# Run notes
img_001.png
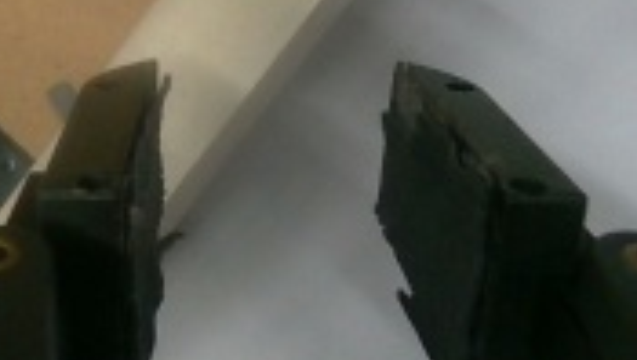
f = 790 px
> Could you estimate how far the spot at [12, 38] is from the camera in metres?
~0.139 m
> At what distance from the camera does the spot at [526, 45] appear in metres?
~0.183 m
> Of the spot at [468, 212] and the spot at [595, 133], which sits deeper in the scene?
the spot at [595, 133]
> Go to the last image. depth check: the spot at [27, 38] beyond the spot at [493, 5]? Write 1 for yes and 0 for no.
0
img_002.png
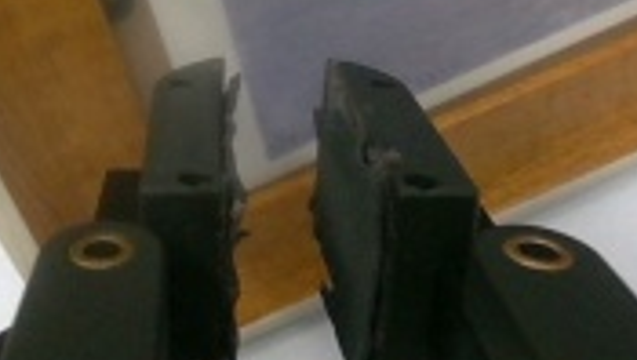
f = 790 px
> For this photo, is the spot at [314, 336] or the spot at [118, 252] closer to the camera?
the spot at [118, 252]
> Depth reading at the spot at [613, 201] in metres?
~0.181 m
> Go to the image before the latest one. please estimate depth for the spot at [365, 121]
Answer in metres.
~0.177 m
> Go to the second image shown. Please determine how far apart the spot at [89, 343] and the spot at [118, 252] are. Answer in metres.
~0.012 m
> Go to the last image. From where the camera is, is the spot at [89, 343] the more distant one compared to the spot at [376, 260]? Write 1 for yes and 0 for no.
0
